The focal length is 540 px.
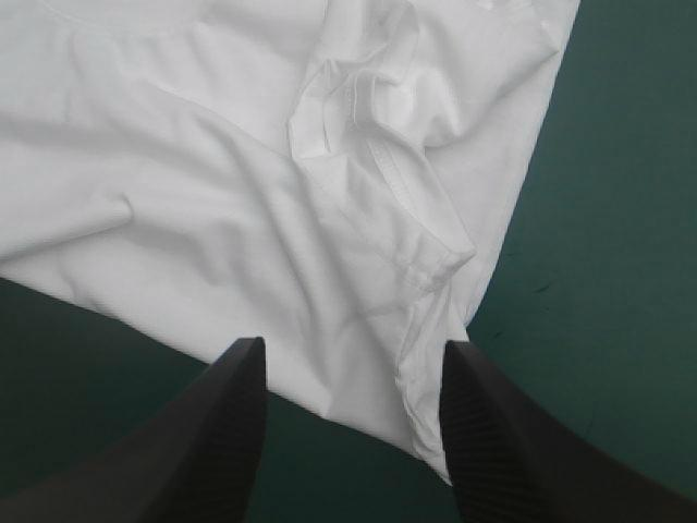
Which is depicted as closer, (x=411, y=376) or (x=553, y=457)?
(x=553, y=457)

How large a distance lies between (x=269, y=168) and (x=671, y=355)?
21.8 centimetres

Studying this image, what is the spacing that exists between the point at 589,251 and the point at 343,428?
0.510ft

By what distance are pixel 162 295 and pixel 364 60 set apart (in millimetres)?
167

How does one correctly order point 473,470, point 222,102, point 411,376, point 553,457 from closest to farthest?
1. point 553,457
2. point 473,470
3. point 411,376
4. point 222,102

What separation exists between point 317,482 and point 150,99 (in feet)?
0.751

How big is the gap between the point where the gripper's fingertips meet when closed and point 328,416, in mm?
173

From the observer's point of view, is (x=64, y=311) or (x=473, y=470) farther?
(x=64, y=311)

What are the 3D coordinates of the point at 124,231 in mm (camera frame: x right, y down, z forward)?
(-124, -3, 300)

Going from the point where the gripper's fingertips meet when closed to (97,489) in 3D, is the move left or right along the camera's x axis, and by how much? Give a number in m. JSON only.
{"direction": "left", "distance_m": 0.031}

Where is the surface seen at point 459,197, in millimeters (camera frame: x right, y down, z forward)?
(57, -20, 275)

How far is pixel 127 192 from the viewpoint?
0.989ft

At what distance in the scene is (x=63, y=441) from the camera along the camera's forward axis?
1.024ft

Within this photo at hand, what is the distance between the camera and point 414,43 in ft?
0.927

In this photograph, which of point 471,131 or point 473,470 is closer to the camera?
point 473,470

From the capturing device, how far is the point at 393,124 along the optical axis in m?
0.270

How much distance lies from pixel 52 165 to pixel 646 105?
0.319 m

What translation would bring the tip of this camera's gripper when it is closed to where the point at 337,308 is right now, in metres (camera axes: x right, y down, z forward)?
(-0.007, 0.005, 0.154)

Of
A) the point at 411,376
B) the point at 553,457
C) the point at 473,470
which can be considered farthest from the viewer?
the point at 411,376

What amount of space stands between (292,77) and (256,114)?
28 millimetres

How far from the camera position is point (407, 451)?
272 mm

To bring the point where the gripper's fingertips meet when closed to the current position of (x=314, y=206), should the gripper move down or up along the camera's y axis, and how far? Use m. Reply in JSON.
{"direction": "up", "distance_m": 0.047}

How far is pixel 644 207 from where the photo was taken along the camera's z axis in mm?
265

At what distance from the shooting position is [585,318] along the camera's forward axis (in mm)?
268

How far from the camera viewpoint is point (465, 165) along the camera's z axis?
0.276m

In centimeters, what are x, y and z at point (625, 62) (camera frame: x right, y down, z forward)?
(13.7, -8.5, 26.7)

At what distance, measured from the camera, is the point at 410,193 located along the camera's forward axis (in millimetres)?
257
